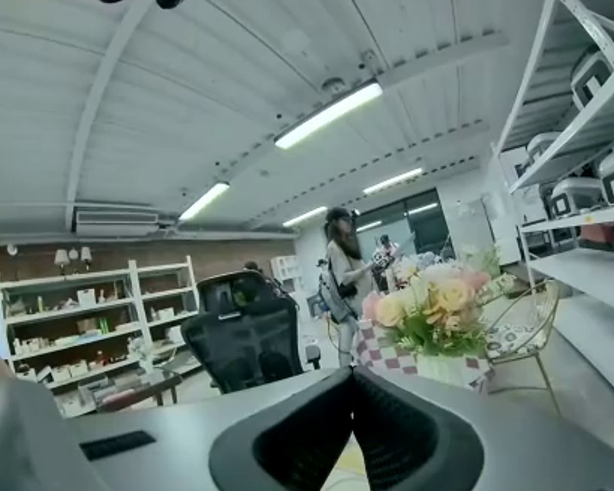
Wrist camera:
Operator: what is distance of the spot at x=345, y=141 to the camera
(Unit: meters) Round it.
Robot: about 3.16 m
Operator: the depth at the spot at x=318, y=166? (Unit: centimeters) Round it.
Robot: about 378 cm
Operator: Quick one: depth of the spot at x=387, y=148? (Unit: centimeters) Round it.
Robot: about 355 cm
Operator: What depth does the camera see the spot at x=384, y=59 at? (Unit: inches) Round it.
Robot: about 69 in
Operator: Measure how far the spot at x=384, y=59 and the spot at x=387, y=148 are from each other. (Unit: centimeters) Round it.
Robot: about 190 cm
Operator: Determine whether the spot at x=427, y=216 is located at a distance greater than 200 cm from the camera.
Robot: yes
